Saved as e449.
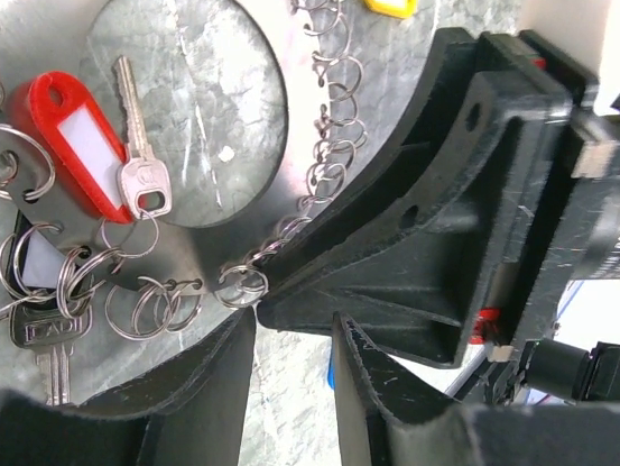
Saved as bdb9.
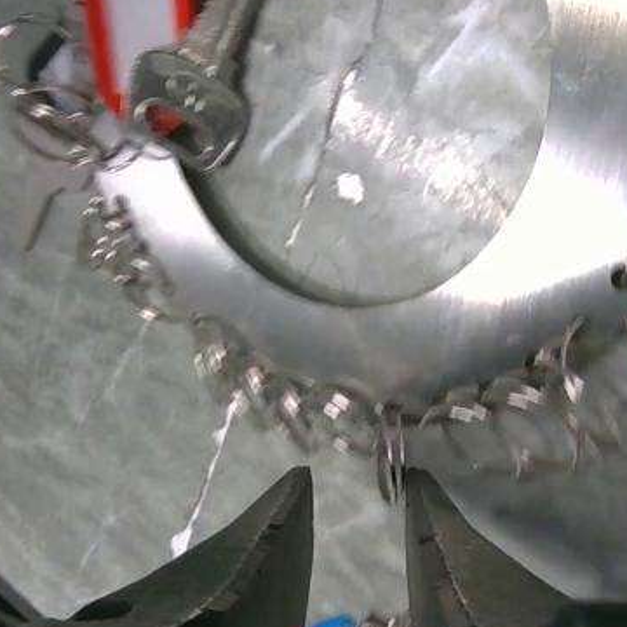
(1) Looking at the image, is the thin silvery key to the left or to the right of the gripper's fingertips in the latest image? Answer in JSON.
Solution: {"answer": "left"}
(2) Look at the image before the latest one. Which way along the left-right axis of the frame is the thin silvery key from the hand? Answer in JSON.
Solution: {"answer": "left"}
